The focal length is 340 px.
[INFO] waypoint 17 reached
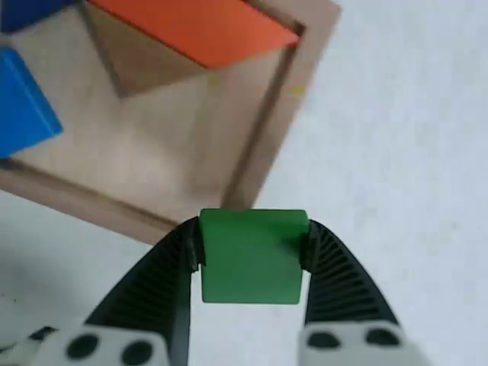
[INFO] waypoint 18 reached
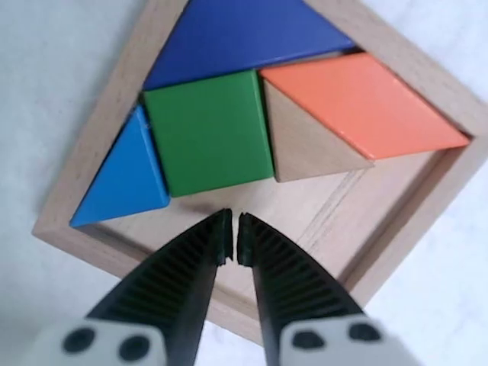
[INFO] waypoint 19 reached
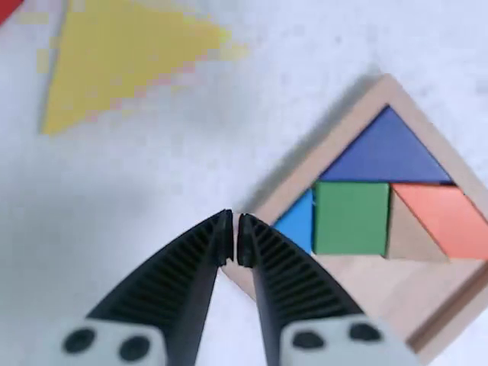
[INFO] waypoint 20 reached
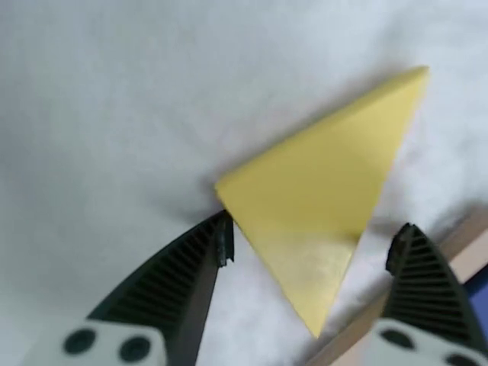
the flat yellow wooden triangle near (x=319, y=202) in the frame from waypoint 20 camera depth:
10.9 cm
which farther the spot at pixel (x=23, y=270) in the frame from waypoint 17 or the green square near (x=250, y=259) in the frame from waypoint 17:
The spot at pixel (x=23, y=270) in the frame from waypoint 17
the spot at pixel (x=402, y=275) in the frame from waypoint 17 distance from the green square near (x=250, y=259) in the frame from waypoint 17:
9.4 cm
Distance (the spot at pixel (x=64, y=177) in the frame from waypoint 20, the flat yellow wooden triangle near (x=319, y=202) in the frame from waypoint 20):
8.3 cm
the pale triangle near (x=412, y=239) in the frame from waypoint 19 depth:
16.9 cm
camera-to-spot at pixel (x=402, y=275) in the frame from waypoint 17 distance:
17.9 cm
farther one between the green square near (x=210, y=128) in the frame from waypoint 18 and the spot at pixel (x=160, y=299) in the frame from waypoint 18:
The green square near (x=210, y=128) in the frame from waypoint 18
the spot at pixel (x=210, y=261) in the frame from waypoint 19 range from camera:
10.9 cm
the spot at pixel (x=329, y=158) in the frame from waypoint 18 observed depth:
11.9 cm
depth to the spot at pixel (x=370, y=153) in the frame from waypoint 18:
12.0 cm
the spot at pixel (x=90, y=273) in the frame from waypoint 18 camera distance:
13.4 cm
